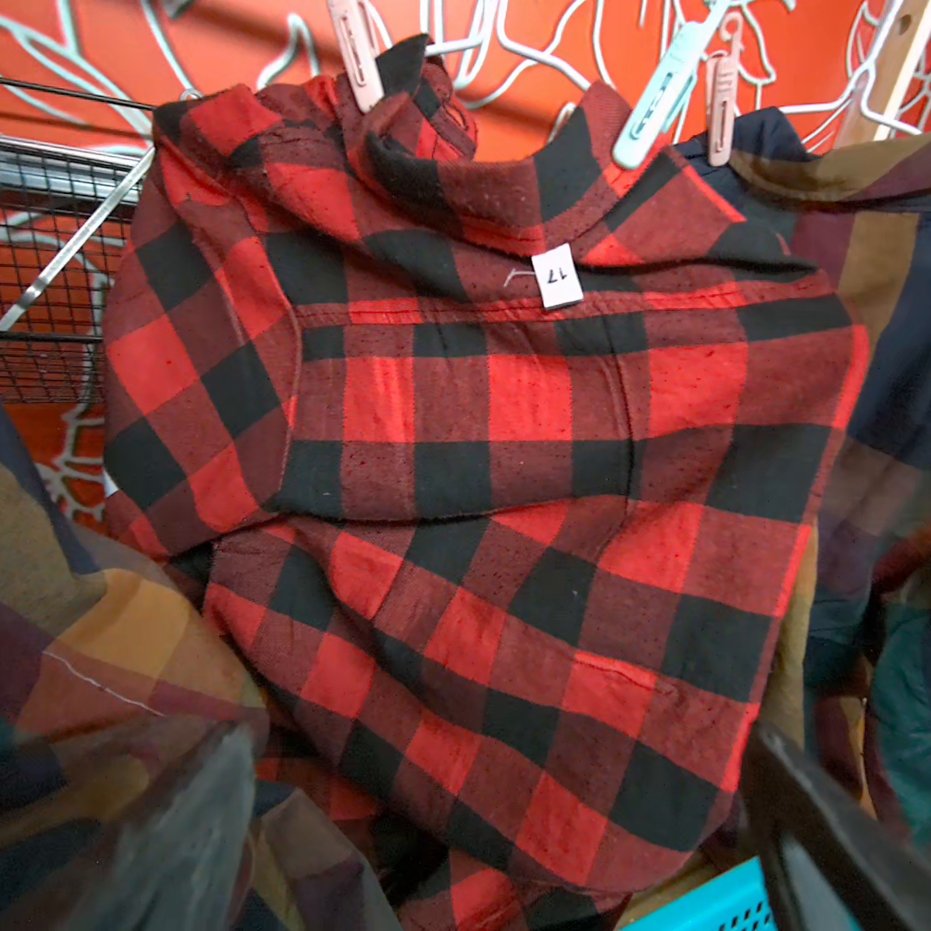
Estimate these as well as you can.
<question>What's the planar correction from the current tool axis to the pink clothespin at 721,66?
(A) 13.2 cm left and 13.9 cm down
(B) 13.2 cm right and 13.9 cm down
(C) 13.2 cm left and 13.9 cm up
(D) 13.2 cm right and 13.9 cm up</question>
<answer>D</answer>
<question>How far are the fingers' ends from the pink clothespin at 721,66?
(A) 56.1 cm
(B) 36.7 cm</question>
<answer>B</answer>
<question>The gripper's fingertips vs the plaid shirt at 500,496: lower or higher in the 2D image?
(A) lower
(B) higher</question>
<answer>A</answer>
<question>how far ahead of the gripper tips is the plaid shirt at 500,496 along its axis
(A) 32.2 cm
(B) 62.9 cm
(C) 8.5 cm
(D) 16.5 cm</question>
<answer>D</answer>
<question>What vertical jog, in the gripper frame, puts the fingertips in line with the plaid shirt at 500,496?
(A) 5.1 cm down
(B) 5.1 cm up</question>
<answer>A</answer>
